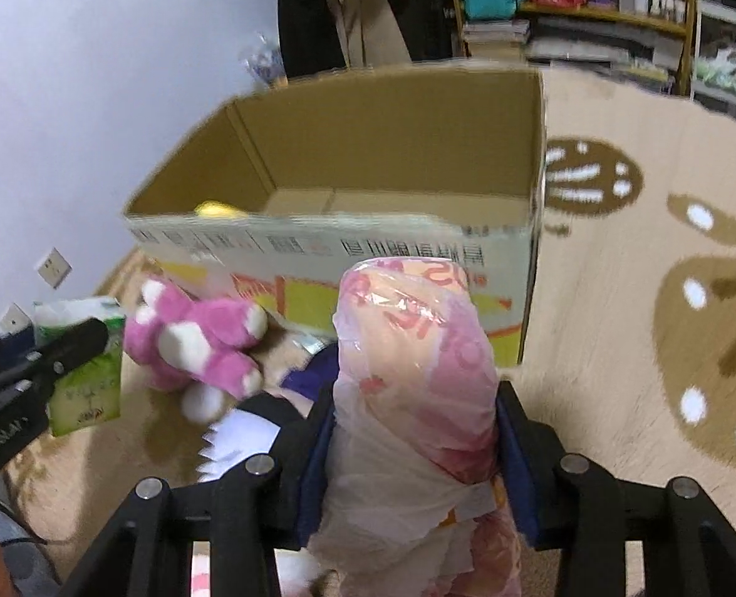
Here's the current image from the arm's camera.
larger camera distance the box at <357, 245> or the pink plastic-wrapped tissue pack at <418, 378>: The box
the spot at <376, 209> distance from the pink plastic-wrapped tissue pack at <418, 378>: 0.23 m
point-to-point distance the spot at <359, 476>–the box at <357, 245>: 0.09 m
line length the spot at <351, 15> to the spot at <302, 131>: 0.94 m
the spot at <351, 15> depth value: 0.91 m
